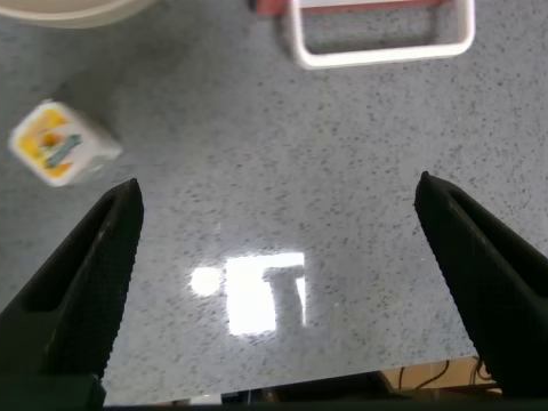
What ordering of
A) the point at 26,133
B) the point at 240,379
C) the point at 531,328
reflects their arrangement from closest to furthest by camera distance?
the point at 531,328
the point at 26,133
the point at 240,379

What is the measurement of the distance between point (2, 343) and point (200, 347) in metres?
0.30

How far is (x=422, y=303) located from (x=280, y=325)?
5.76 inches

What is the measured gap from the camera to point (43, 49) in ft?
0.93

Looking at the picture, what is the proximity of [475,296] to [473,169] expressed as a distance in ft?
1.04

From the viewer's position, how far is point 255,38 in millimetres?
315

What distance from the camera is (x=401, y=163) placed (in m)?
0.35

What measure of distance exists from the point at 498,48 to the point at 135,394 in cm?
47.0

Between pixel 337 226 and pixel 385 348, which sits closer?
pixel 337 226

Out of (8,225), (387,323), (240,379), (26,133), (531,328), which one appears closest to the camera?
(531,328)

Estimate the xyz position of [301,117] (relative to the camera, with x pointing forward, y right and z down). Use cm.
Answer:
(33.1, 2.4, -7.9)

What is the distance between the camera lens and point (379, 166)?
35.1 centimetres

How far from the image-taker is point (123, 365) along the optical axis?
32.7 cm

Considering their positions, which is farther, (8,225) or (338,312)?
(338,312)

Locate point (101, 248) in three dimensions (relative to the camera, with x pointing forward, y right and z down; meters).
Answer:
(0.083, -0.040, 0.010)

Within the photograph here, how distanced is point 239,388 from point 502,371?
0.31 meters

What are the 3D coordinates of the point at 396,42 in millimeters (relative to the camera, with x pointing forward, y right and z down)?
(340, 111, -147)

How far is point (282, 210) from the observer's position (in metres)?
0.34

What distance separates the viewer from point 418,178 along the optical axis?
360 millimetres

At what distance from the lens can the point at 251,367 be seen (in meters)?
0.35

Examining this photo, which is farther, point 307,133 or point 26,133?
point 307,133

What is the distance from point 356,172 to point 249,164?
0.10m

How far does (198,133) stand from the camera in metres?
0.32
